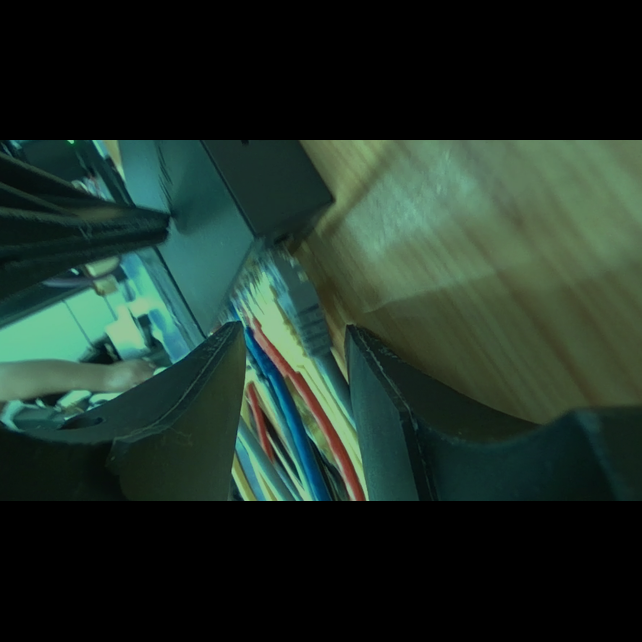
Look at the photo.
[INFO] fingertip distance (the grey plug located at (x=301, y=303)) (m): 0.010
